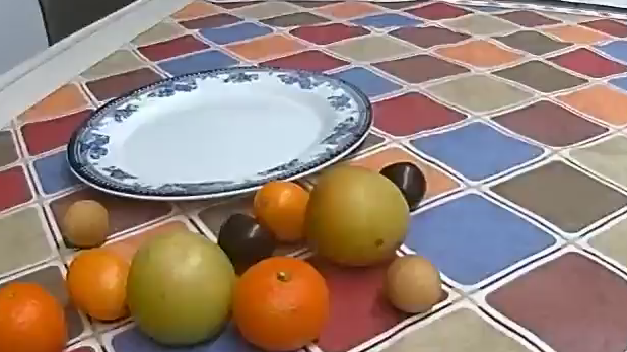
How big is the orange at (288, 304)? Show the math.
Physical span ≈ 3.9 cm
Opposite edges: (232, 300), (328, 307)
Span in the image = √((328 - 232)² + (307 - 300)²) = 96 px
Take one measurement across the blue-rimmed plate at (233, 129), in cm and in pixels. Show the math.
Physical span ≈ 21.3 cm
Opposite edges: (68, 157), (371, 109)
Span in the image = √((371 - 68)² + (157 - 109)²) = 307 px
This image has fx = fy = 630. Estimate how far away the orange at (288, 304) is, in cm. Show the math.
Distance from the camera = focal length · physical span / span in the image = 630 · 3.9 / 96 = 25.6 cm
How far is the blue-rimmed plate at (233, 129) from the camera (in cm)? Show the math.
Distance from the camera = focal length · physical span / span in the image = 630 · 21.3 / 307 = 43.7 cm
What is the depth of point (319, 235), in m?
0.294
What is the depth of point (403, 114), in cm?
46.4
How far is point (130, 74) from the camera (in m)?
0.563
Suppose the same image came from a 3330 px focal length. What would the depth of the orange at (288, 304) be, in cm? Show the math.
Distance from the camera = focal length · physical span / span in the image = 3330 · 3.9 / 96 = 135.3 cm
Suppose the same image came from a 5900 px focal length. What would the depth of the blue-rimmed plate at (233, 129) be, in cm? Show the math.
Distance from the camera = focal length · physical span / span in the image = 5900 · 21.3 / 307 = 409.3 cm
